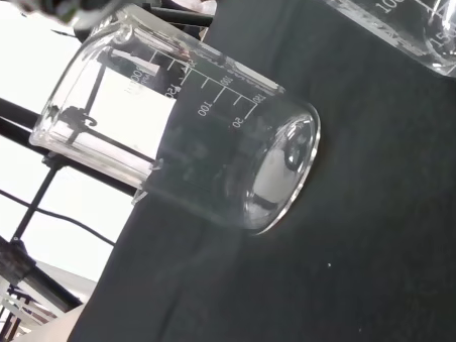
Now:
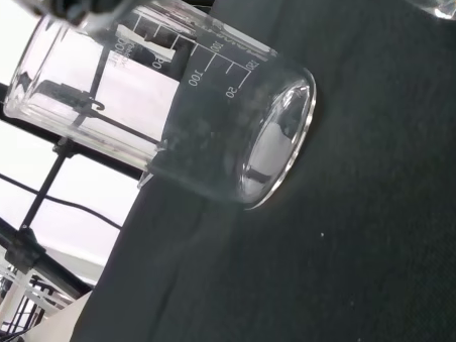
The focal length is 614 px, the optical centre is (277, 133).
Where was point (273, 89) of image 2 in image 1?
[277, 120]
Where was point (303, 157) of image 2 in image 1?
[308, 189]
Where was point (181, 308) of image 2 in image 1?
[184, 326]
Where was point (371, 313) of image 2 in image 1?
[378, 340]
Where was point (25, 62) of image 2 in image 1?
[57, 95]
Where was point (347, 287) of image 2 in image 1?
[354, 315]
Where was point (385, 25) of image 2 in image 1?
[388, 71]
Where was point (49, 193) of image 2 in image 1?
[40, 205]
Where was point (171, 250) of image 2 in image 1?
[171, 269]
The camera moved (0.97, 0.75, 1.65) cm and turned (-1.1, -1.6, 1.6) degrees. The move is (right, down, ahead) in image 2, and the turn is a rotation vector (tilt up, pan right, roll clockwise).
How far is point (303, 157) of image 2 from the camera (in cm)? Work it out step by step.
Same point in image 1: (308, 189)
Lens distortion: small
With the camera's turn undone = (308, 189) rotated by (1.1, 1.6, -1.6) degrees = (327, 176)
Parallax in x = 327 − 303 = 24 px
Pixels from centre = 327 − 277 = 50 px
Depth = (focal length × move right − pixels from centre × move ahead) / parallax = (614 × 0.97 − 50 × 1.65) / 24 = (595.58 − 82.5) / 24 = 513.08 / 24 = 21.4 cm
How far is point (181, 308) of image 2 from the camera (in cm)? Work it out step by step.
Same point in image 1: (184, 326)
Lens distortion: small
With the camera's turn undone = (184, 326) rotated by (1.1, 1.6, -1.6) degrees = (207, 315)
Parallax in x = 207 − 181 = 26 px
Pixels from centre = 207 − 277 = -70 px
Depth = (focal length × move right − pixels from centre × move ahead) / parallax = (614 × 0.97 − (-70) × 1.65) / 26 = (595.58 − (-115.5)) / 26 = 711.08 / 26 = 27.3 cm
